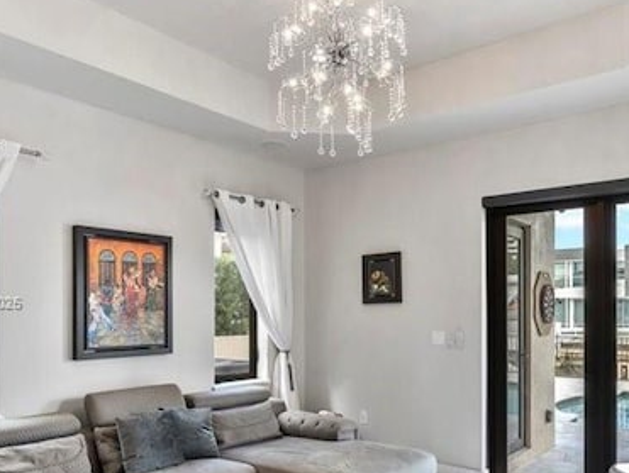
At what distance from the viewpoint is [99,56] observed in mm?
3560

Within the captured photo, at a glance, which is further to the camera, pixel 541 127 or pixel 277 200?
pixel 277 200

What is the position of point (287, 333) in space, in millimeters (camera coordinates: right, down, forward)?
(-244, 905, 5259)

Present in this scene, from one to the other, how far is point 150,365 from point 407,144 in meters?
2.77

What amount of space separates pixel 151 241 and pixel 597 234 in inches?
130

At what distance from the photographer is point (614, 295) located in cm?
398

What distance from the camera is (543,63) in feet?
12.3

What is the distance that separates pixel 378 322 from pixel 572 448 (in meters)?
1.90

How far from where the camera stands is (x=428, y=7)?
351 cm

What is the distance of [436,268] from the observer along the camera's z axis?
15.8 ft

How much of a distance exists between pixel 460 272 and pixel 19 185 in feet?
10.7

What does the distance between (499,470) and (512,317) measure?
1.24 metres

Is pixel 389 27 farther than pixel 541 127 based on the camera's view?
No

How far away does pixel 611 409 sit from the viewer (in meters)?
3.89

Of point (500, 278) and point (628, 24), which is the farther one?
point (500, 278)

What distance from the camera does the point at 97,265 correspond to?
410 centimetres

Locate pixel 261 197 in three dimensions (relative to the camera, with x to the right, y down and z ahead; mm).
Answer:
(-471, -337, 5372)

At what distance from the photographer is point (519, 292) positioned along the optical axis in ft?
14.9

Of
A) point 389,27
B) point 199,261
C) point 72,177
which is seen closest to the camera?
point 389,27

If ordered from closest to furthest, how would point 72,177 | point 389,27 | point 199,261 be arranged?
point 389,27 → point 72,177 → point 199,261

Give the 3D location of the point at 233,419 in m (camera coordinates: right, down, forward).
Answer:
(-0.61, 1.39, 4.25)

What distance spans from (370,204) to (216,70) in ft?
5.97

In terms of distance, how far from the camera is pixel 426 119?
14.2ft
